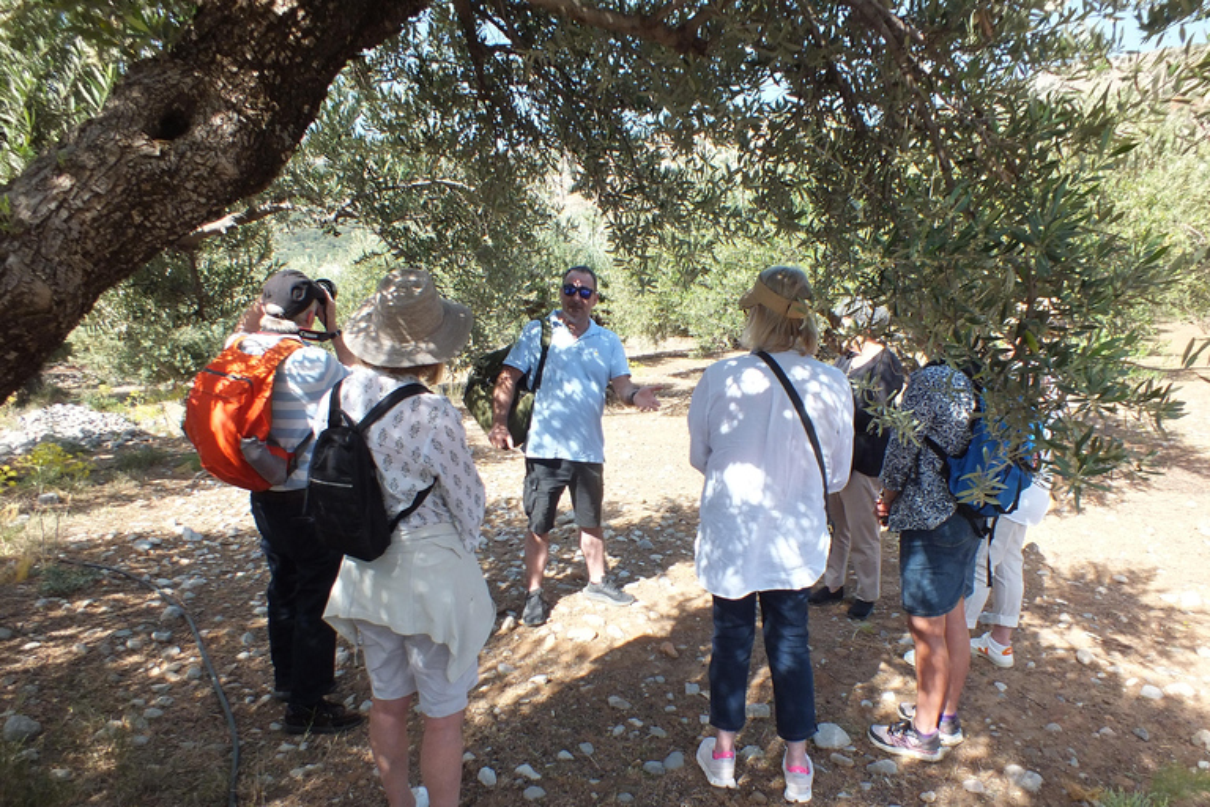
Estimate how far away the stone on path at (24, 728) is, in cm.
322.7
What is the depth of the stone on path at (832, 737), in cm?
345.3
